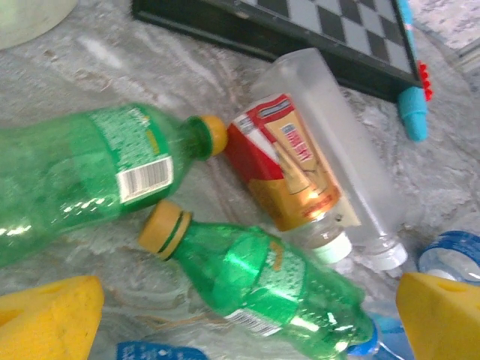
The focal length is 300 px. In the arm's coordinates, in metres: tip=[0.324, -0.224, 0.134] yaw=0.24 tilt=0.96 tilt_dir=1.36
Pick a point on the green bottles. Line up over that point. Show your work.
Green bottles: pixel (262, 281)
Spot straight below the gripper: (151, 294)
Offset right in the picture ~ 0.045 m
Offset up in the picture ~ 0.007 m
Picture right, in the arm's axes = (cos(yaw), sin(yaw)) = (cos(0.24), sin(0.24)) = (0.971, 0.238)
Picture up, in the arm's axes = (-sin(yaw), cos(yaw)) = (-0.238, 0.971)
Move = offset right * picture right + offset up * picture up = 0.045 * (0.971, 0.238) + 0.007 * (-0.238, 0.971) = (0.042, 0.018) m
Target = tip + move = (0.324, -0.224) + (0.042, 0.018) = (0.366, -0.206) m
Distance to move = sqrt(0.042**2 + 0.018**2) = 0.046 m
Lined up to begin with (within 0.02 m)? 0.046 >= 0.02, so no
